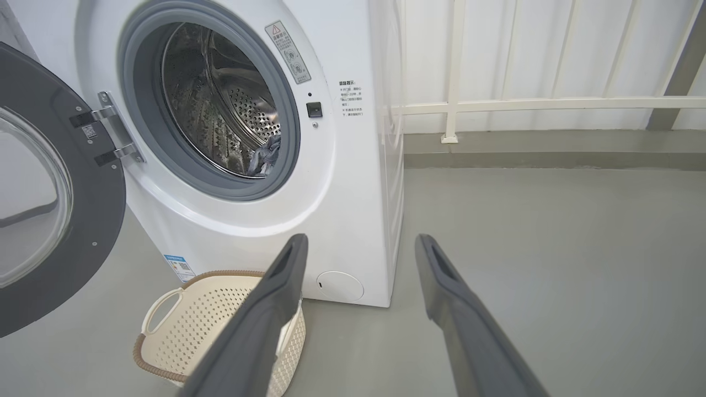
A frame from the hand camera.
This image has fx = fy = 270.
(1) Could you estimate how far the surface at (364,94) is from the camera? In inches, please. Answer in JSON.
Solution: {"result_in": 13.3}
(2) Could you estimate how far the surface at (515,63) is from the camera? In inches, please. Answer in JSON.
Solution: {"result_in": 38.0}
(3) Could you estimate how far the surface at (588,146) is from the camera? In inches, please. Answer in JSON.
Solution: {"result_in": 38.4}
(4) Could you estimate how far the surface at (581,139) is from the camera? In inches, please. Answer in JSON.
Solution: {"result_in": 40.7}
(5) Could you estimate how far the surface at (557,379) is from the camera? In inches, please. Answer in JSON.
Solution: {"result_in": 16.5}
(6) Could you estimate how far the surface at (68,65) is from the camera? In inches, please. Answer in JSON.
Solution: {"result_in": 16.0}
